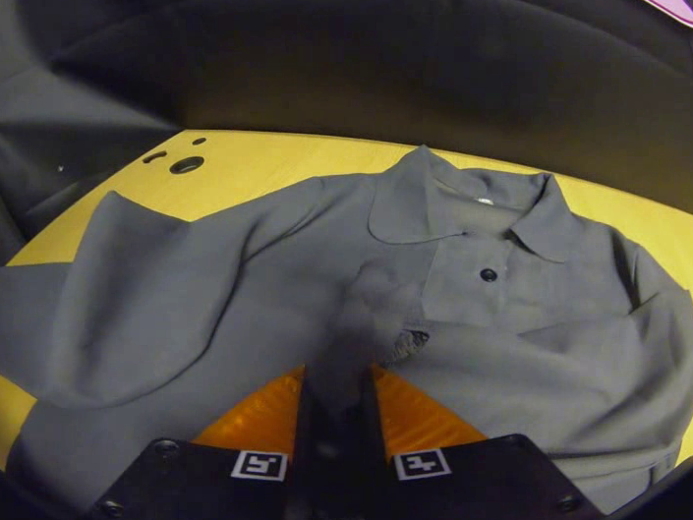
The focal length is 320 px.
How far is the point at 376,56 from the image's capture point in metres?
0.285

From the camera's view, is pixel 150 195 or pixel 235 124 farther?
pixel 235 124

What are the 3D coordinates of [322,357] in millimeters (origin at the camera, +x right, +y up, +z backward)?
(-14, -69, -187)

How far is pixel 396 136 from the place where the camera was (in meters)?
0.396

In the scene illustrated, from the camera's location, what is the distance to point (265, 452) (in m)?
0.076

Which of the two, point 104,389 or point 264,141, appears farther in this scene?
point 264,141

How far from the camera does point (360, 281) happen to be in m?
0.240

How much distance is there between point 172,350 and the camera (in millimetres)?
183

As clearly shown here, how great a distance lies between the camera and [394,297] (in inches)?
8.99

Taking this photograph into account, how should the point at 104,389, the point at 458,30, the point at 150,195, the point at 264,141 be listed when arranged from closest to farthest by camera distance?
the point at 104,389 → the point at 458,30 → the point at 150,195 → the point at 264,141

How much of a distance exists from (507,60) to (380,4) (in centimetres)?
15.0

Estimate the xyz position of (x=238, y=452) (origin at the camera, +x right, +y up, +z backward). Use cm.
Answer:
(-2.9, -6.3, -7.0)

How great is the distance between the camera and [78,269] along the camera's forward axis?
0.175 meters

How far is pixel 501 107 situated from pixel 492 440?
1.228ft

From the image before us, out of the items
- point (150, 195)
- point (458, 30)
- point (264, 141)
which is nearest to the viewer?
point (458, 30)

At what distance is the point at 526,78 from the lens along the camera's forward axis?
0.250 m

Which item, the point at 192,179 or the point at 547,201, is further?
the point at 192,179

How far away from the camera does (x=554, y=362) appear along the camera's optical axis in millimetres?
166

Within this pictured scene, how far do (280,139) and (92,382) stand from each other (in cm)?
42.0

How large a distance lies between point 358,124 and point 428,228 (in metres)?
0.215

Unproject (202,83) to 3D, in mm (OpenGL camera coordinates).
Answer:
(-210, 293, -360)

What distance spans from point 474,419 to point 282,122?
458 millimetres
